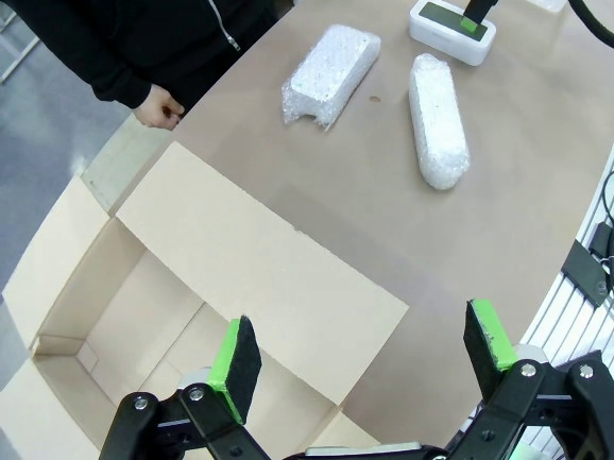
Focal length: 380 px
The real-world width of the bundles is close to 0.09 meters.
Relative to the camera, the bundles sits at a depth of 0.52 meters.
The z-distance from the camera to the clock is 0.53 meters.
